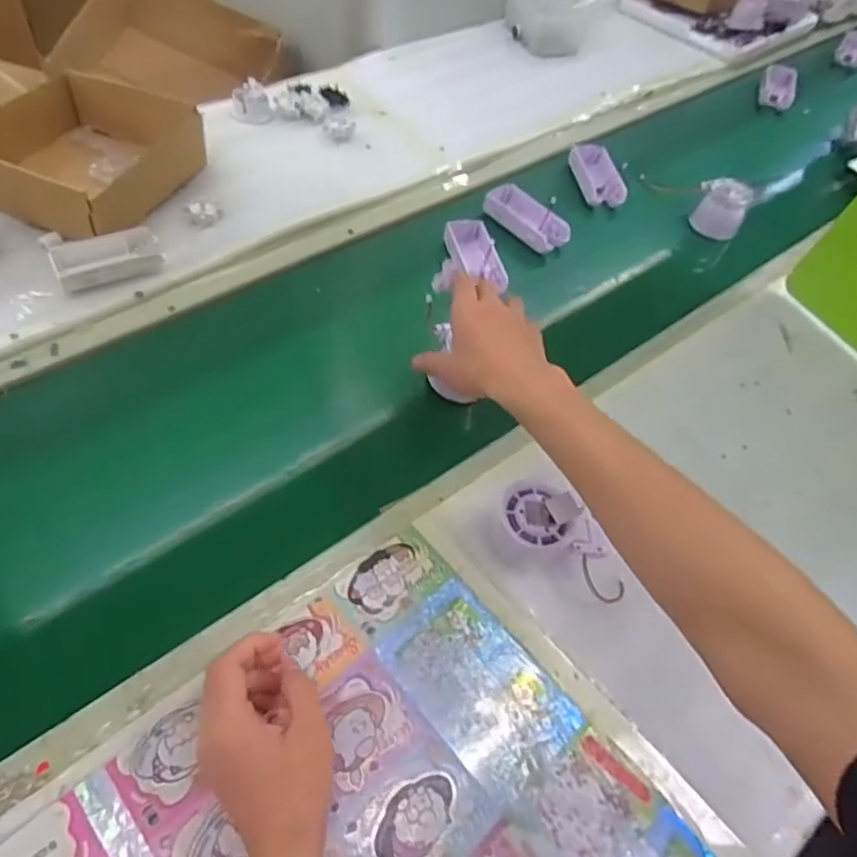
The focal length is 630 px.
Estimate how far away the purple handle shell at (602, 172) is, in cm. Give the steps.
Endpoints: (581, 144), (614, 209)
Real size ≈ 9.9 cm
Apparent size = √((614 − 581)² + (209 − 144)²) = 73 px
Distance = focal length × real size ÷ apparent size = 630 × 9.9 ÷ 73 = 85.4 cm
